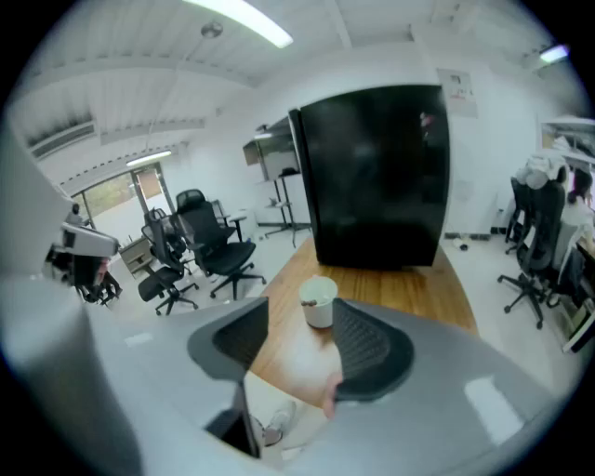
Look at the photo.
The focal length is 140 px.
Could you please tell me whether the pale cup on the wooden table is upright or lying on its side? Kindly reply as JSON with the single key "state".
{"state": "upright"}
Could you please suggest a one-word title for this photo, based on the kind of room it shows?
Workspace
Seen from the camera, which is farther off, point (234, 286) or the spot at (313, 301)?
Point (234, 286)
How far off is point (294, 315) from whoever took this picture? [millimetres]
333 mm
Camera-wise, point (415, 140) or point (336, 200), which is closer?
Point (415, 140)
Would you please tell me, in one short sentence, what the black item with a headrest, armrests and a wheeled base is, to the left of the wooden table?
It is a swivel chair.
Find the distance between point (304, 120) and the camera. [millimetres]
291 mm
